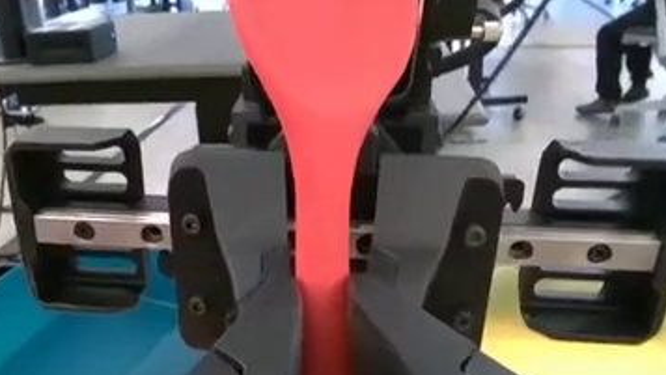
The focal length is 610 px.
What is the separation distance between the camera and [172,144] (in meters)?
3.46

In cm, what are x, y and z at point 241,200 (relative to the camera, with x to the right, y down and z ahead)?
(-2.3, 0.3, 14.6)

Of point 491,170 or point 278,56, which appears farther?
point 491,170

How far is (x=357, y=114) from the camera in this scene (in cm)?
9.8

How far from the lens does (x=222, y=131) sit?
3.134 feet

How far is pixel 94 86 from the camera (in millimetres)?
925

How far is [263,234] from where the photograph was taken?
0.473 feet

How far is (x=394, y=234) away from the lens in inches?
5.76

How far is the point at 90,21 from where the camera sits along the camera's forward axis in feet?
3.18

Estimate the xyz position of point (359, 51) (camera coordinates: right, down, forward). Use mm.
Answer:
(4, -21, 96)

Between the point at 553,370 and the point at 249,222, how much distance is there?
419mm

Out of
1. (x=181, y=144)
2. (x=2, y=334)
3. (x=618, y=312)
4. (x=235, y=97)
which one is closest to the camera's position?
(x=618, y=312)

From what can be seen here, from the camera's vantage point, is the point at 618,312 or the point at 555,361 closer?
the point at 618,312

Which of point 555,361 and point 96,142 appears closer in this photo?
point 96,142

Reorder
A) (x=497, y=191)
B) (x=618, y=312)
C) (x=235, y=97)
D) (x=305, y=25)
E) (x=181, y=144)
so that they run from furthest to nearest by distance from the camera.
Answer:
(x=181, y=144) > (x=235, y=97) > (x=618, y=312) > (x=497, y=191) > (x=305, y=25)

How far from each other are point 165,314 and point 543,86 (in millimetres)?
4220

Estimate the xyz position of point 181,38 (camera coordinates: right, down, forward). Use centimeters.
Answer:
(-28.2, -27.7, 109.7)

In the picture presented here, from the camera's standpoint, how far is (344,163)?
0.10 metres

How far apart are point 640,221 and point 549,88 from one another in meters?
4.43

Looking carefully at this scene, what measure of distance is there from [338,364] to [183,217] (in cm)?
6.9

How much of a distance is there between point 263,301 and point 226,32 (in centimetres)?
110.6

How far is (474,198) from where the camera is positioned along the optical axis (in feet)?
0.49

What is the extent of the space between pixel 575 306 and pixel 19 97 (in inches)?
38.70
